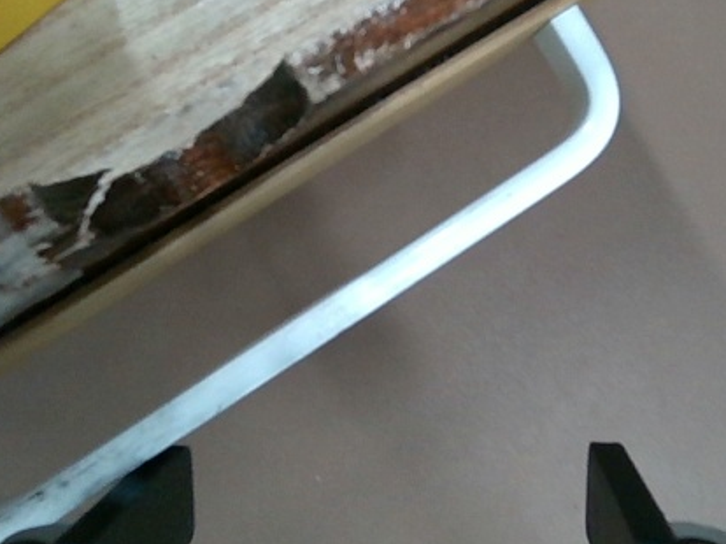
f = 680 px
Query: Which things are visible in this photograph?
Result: A metal handle, a brownish panel, a worn wood-patterned surface, part of a yellow item and two dark gripper fingers are visible.
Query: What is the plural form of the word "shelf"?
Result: Shelves
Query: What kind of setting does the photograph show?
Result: A close view of worn furniture
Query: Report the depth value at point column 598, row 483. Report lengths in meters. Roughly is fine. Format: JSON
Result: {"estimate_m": 0.14}
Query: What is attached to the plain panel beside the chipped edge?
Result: A silver-coloured bar handle is attached to the panel.
